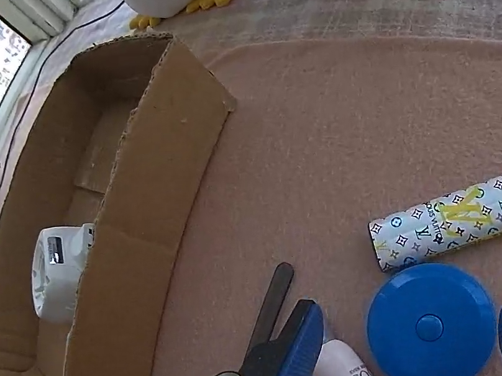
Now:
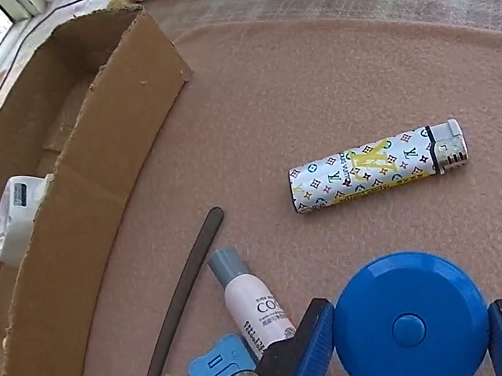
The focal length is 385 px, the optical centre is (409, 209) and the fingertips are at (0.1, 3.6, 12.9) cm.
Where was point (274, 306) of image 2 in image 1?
out of view
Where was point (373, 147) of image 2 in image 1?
[463, 196]
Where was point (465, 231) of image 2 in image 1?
out of view
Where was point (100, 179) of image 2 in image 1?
[145, 230]
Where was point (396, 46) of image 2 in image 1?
[470, 69]
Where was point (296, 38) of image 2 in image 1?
[353, 59]
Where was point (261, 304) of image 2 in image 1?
out of view
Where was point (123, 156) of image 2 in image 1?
[169, 202]
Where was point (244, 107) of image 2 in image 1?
[303, 143]
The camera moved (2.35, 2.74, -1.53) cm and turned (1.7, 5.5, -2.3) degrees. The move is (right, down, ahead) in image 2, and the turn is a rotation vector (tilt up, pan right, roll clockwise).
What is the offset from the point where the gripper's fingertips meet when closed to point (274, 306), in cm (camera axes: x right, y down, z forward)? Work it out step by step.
In image 1: out of view, so can't triangulate
Depth ~ 14.6 cm
Right of the camera ~ -5.5 cm
Down from the camera ~ 4.0 cm
Offset = (right, down, depth) - fingertips = (-5.5, 4.0, 14.6) - (0.1, 3.6, 12.9) = (-5.6, 0.4, 1.7) cm
Would the fingertips close on that exact spot? no
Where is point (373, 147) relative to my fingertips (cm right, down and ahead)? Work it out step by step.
In image 1: (463, 196)
Lens distortion: small
Corrected for the turn = (463, 196) rotated by (-1.7, -5.5, 2.3) degrees = (426, 209)
Disparity in y = 209 - 147 = 62 px
Pixels from centre = 209 - 209 = 0 px
Depth = (focal length * move down - pixels from centre * move ahead) / disparity = (385 * 2.74 - 0 * (-1.53)) / 62 = (1054.9 - 0) / 62 = 1054.9 / 62 = 17.0 cm
Right of the camera = (x - centre x) * depth / focal length = (373 - 409) * 17.0 / 385 = -1.6 cm
Down from the camera = (y - centre y) * depth / focal length = (147 - 209) * 17.0 / 385 = -2.7 cm
Offset = (right, down, depth) - fingertips = (-1.6, -2.7, 17.0) - (0.1, 3.6, 12.9) = (-1.7, -6.3, 4.1) cm
Would the fingertips close on that exact spot? no
